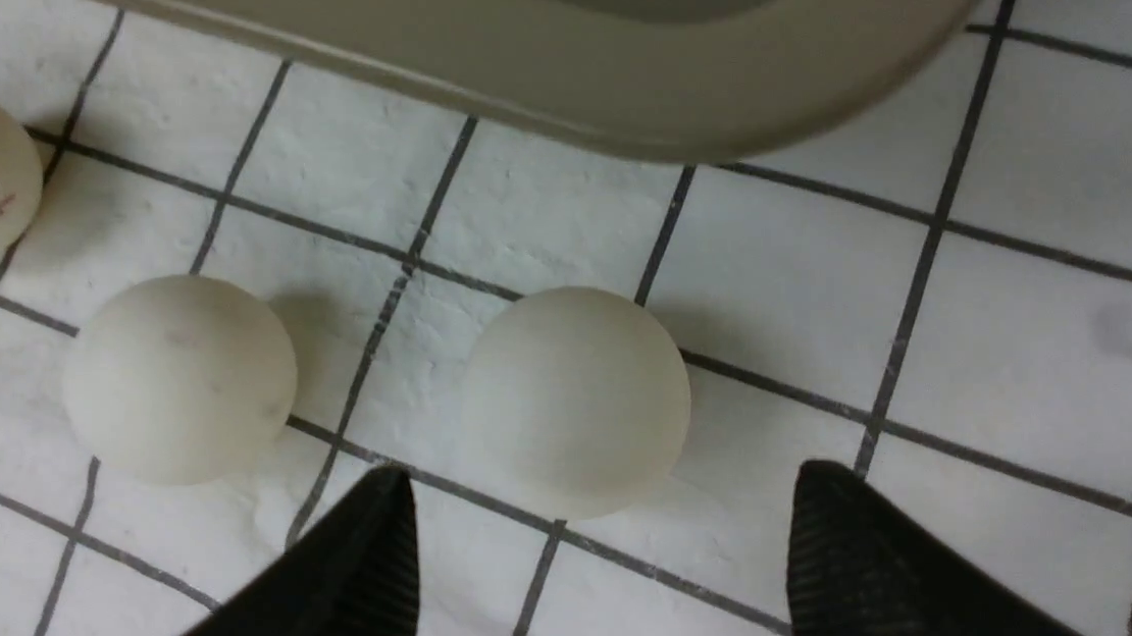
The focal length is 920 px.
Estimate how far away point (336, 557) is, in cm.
9.2
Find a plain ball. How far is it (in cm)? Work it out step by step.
Pixel: (178, 377)
Opposite edges: (179, 276), (179, 484)
Size in pixels = 484 - 276 = 208 px
Actual size: about 3.8 cm
Depth = focal length * actual size / size in pixels = 920 * 3.8 / 208 = 16.8 cm
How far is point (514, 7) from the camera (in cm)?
9.9
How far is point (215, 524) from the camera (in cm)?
19.0
